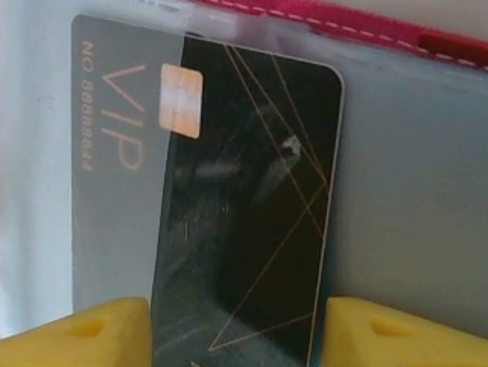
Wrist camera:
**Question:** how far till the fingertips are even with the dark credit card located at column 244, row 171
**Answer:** 1.5 cm

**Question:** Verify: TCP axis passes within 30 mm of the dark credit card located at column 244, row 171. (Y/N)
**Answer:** Y

